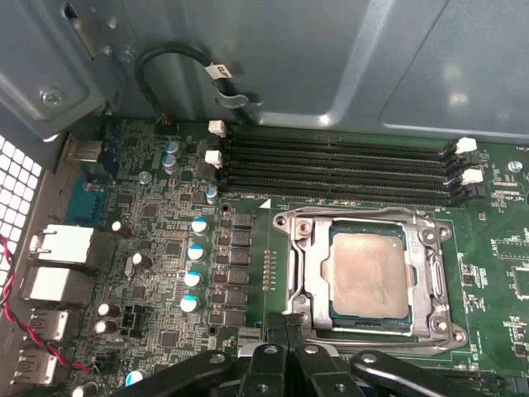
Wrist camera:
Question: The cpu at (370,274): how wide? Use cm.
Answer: Approximately 4.3 centimetres.

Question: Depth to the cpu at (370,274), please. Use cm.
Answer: Approximately 17.0 centimetres.

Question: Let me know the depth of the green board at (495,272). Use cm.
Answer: Approximately 18.1 centimetres.

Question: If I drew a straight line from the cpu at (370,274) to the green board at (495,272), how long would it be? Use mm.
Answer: Approximately 74 millimetres.

